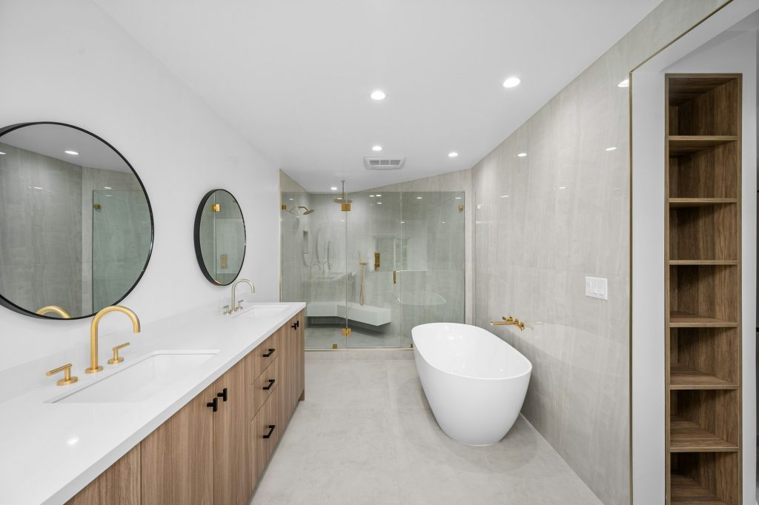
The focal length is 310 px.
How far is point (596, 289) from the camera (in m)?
1.787
